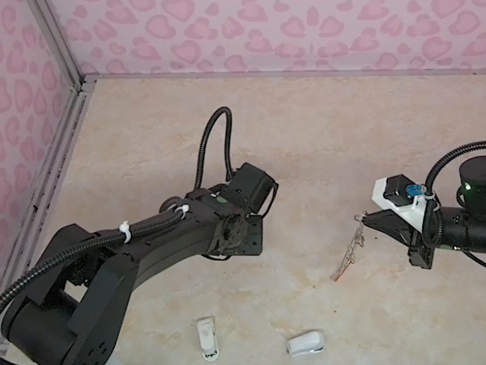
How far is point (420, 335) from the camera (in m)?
0.843
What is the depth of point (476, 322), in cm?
85.6
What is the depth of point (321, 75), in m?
1.232
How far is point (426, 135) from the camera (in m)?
1.114
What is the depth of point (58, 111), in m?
1.204
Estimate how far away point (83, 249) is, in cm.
50.6
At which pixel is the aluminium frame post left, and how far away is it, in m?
(74, 60), 1.213 m
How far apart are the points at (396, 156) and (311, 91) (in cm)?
26.4
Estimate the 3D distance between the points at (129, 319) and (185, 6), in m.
0.649
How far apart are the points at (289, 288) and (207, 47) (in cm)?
60.1
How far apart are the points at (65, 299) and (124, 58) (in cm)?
81.8
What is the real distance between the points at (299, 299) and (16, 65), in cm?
73.5
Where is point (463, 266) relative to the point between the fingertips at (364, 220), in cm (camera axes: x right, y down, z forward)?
12.9, 5.2, -5.3
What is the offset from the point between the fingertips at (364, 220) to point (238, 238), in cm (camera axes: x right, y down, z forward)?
-18.5, 1.9, -3.2
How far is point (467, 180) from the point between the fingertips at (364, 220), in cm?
19.1
